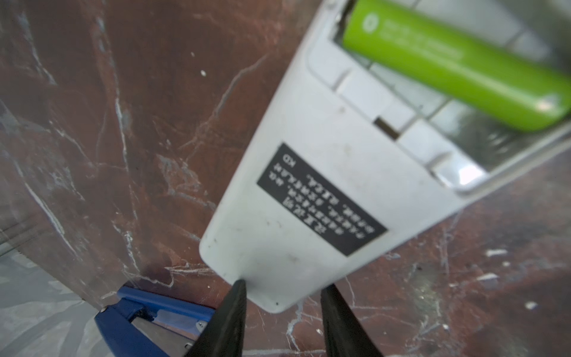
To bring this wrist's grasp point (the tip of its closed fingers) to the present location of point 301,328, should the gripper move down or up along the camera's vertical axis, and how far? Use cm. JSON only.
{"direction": "down", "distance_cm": 4.2}

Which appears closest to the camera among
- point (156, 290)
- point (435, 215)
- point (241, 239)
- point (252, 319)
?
point (435, 215)

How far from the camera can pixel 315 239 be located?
0.065m

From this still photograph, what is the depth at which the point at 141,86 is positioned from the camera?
0.086 metres

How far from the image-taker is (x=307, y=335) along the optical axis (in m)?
0.133

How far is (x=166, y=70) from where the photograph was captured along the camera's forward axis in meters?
0.078

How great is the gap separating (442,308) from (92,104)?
18.8 centimetres

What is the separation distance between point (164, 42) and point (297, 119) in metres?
0.061

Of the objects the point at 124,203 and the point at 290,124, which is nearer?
the point at 290,124

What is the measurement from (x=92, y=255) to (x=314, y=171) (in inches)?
10.90

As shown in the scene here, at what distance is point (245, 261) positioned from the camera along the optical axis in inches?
3.36

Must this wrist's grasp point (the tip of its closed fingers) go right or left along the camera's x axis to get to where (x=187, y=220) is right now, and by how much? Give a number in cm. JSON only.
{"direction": "left", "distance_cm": 5.7}

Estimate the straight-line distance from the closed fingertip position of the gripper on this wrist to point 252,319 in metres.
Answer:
0.077

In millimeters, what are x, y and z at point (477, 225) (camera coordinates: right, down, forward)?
(62, 14, 64)

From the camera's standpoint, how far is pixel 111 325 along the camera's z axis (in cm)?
18.4

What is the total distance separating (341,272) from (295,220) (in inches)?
0.98

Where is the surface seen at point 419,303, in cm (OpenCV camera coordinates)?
(5.9, 5.1, 8.7)

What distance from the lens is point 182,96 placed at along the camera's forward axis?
0.081 m

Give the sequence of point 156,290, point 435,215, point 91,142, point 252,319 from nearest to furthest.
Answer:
point 435,215 → point 91,142 → point 252,319 → point 156,290

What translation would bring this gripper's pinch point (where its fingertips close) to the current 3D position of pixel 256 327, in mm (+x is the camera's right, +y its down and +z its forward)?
(-21, 57, 60)

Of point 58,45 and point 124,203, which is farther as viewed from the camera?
point 124,203

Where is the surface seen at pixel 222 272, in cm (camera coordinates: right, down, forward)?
(-3.0, 4.2, 9.6)

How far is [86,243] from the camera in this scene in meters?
0.202

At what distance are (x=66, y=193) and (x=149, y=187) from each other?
109mm

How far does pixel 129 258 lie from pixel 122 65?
16.5 cm

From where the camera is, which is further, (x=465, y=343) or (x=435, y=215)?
(x=465, y=343)

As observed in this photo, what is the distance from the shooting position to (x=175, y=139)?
93mm
